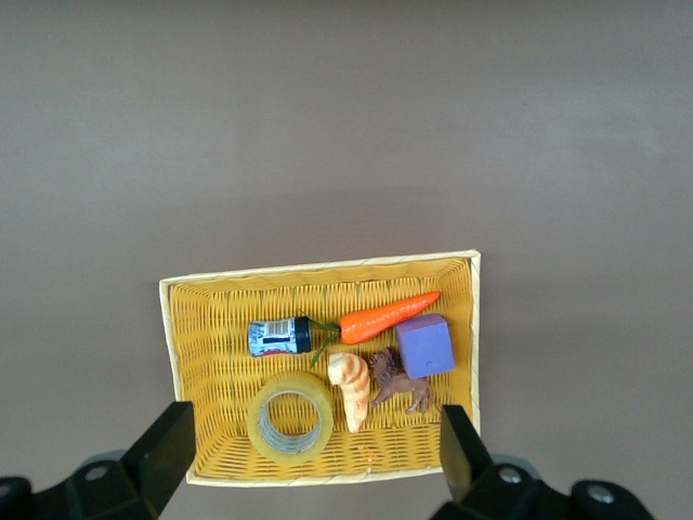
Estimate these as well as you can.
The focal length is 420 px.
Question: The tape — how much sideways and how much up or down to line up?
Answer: Left: 6.4 cm; down: 23.0 cm

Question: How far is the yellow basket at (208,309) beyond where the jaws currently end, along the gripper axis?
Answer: 39.9 cm

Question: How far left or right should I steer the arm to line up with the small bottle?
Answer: Left: 6.6 cm

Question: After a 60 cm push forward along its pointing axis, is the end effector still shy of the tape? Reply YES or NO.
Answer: NO

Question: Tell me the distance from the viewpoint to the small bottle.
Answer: 53.0 cm

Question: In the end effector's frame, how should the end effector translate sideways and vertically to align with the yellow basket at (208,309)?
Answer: Left: 17.5 cm; down: 5.1 cm

